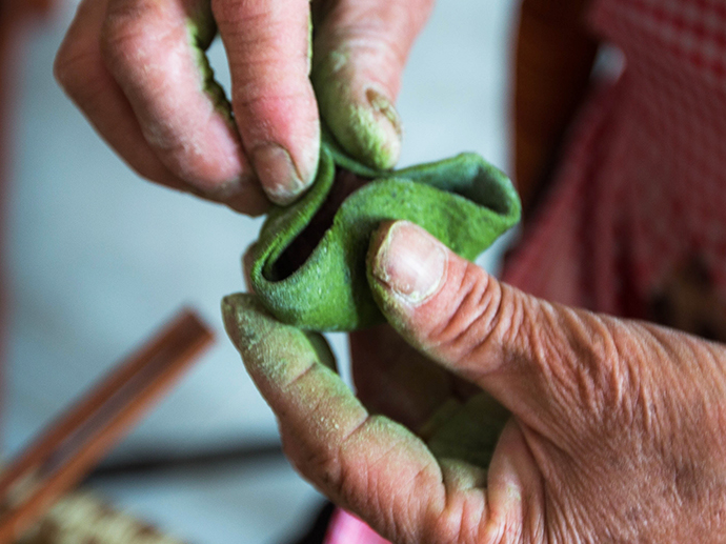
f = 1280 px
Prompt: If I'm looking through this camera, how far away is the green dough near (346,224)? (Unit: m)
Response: 0.320 m

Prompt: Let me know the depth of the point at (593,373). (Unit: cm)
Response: 30.5 cm

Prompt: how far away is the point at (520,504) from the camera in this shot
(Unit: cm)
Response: 31.1 cm

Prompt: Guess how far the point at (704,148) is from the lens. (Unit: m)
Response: 0.479 m

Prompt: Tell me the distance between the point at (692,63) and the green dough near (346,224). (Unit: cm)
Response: 19.5 cm

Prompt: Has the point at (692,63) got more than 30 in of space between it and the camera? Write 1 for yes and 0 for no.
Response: 0

